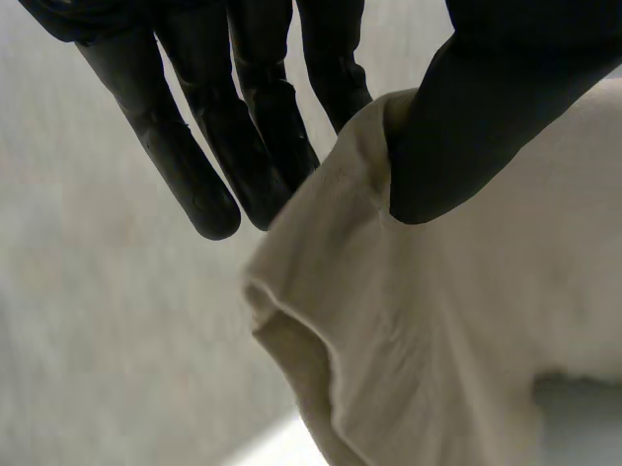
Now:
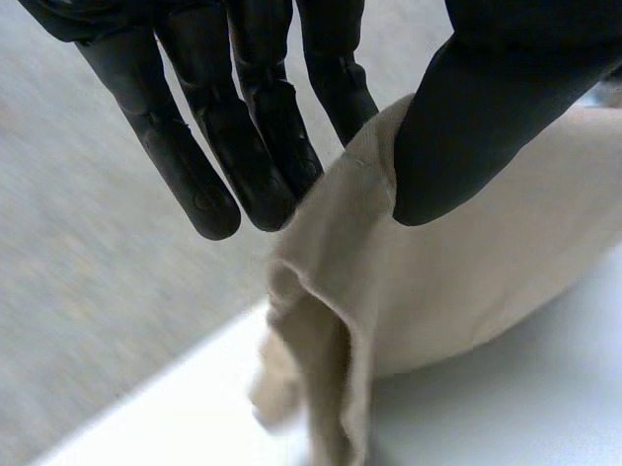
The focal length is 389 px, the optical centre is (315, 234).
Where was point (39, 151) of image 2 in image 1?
[166, 265]
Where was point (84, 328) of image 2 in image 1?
[191, 417]
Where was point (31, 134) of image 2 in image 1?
[160, 251]
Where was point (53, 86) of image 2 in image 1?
[178, 210]
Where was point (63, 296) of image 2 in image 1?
[176, 388]
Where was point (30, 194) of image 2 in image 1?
[156, 300]
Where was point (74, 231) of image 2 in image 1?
[188, 331]
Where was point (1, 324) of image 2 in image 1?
[127, 412]
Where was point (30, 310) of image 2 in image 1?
[149, 400]
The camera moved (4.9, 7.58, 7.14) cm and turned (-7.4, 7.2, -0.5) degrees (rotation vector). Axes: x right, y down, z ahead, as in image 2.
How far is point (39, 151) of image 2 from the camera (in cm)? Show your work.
In image 1: (166, 265)
Lens distortion: small
With the camera's turn undone = (166, 265) rotated by (7.4, -7.2, 0.5) degrees = (107, 213)
Disparity in x = 107 - 39 = 68 px
Pixels from centre = 107 - 315 = -208 px
Depth = (focal length * move right - pixels from centre * move ahead) / disparity = (389 * 4.9 - (-208) * 7.14) / 68 = (1906.1 - (-1485.12)) / 68 = 3391.22 / 68 = 49.9 cm
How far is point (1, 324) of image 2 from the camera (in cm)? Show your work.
In image 1: (127, 412)
Lens distortion: small
With the camera's turn undone = (127, 412) rotated by (7.4, -7.2, 0.5) degrees = (73, 363)
Disparity in x = 73 - 1 = 72 px
Pixels from centre = 73 - 315 = -242 px
Depth = (focal length * move right - pixels from centre * move ahead) / disparity = (389 * 4.9 - (-242) * 7.14) / 72 = (1906.1 - (-1727.88)) / 72 = 3633.98 / 72 = 50.5 cm
